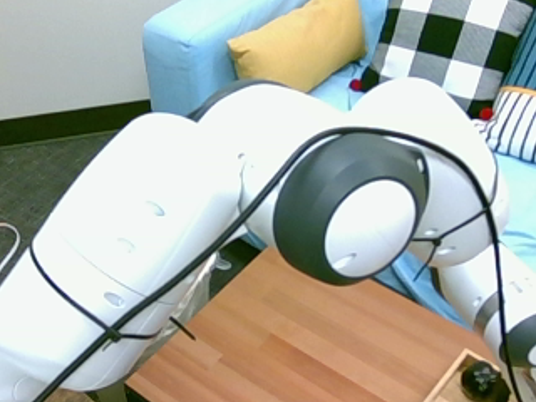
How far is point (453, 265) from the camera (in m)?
0.585
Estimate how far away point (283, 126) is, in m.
0.454
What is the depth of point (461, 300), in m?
0.766
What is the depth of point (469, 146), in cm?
49.8
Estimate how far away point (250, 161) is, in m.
0.462
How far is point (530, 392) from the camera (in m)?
0.853
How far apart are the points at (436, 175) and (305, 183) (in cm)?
13.4
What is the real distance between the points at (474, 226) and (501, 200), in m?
0.033
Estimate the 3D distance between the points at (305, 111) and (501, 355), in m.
0.416
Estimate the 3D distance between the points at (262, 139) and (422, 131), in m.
0.122
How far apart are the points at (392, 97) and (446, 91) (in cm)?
4.0
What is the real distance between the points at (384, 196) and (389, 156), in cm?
3.1
